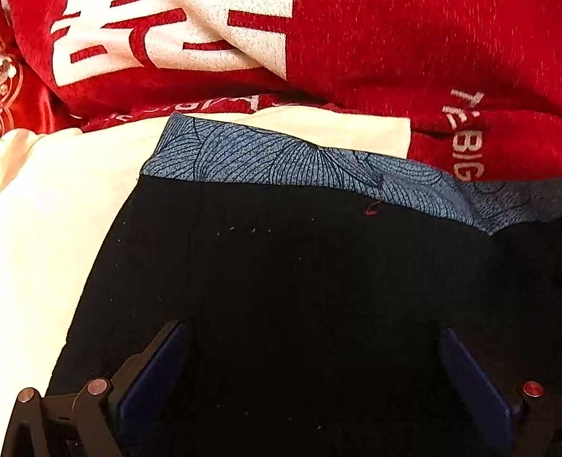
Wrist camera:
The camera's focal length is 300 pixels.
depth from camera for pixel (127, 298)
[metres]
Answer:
0.121 m
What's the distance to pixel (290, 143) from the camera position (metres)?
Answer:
0.169 m
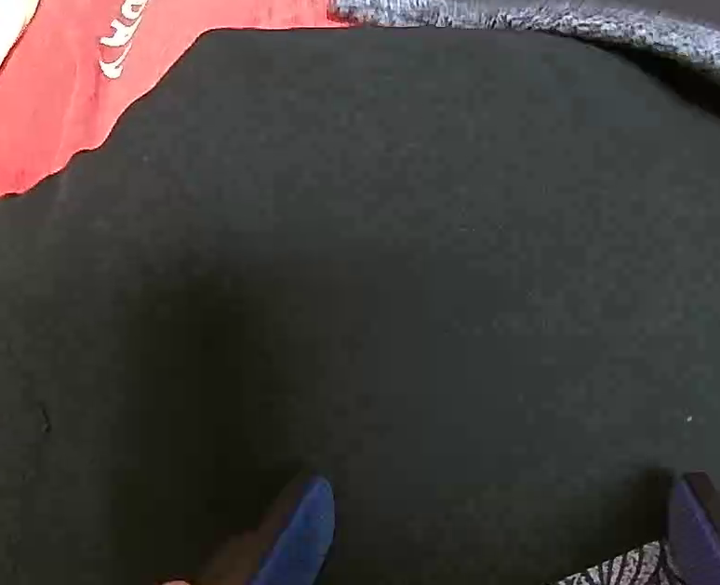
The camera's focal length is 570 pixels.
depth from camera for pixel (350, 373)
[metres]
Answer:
0.122 m
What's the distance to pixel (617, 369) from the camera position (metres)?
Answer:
0.115 m
